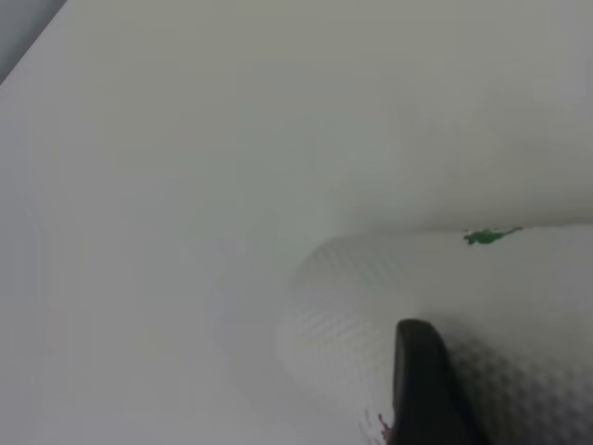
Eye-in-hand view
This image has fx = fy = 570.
**So how far away from us is the spot at (306, 86) in this picture? Report lengths in centimeters. Leave out the unit.**
25.5

**Is the distance from the camera to the spot at (172, 199) smaller than the distance from the camera to the spot at (410, 209)?**
no

**I'd like the distance from the camera to the spot at (564, 143). Report lengths in centimeters. Leave out the unit.**
18.5

